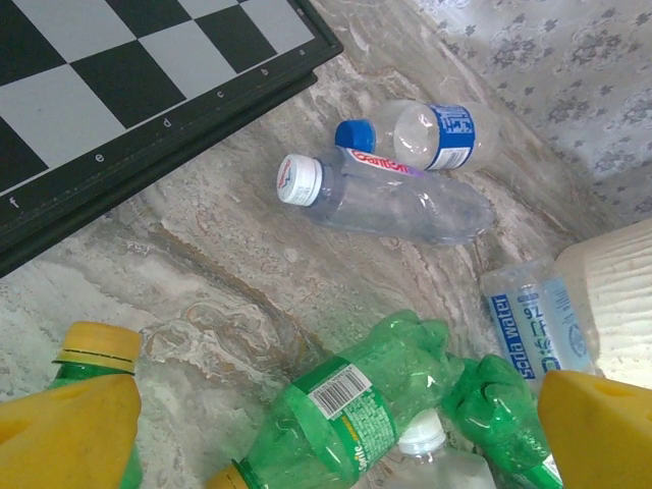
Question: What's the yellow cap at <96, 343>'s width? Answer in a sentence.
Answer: The width across the yellow cap at <96, 343> works out to 1.7 cm.

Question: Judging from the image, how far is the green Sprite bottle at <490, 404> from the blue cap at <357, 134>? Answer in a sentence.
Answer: Measured in 3D, the distance from the green Sprite bottle at <490, 404> to the blue cap at <357, 134> is 21.0 cm.

